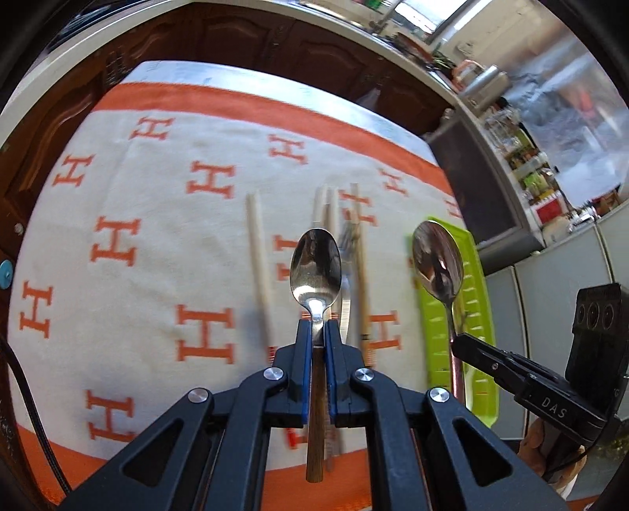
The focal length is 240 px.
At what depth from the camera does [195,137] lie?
22.5 centimetres

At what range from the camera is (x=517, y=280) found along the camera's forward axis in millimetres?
541

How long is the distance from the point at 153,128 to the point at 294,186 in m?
0.190

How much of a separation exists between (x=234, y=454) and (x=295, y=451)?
16.2 centimetres

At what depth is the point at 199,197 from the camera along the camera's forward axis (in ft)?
0.673

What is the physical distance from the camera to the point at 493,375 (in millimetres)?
121

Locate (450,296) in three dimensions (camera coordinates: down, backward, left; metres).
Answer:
(0.022, -0.159, -0.102)

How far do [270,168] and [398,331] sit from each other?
0.767 feet

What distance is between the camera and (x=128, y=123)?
0.190m

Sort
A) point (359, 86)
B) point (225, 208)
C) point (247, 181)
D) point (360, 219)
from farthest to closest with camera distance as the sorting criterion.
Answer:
1. point (359, 86)
2. point (360, 219)
3. point (247, 181)
4. point (225, 208)

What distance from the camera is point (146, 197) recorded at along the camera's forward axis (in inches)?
7.11

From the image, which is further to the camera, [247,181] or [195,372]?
[247,181]

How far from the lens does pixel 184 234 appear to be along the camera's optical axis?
0.188 metres

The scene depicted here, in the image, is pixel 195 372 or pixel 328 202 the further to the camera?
pixel 328 202

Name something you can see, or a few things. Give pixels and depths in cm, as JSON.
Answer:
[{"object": "H-patterned cloth", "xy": [157, 236], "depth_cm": 17.6}]

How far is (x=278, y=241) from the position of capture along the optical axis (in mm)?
227

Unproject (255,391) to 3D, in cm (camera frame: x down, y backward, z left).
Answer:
(4.0, -6.8, 1.8)

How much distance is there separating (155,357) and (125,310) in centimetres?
4.4
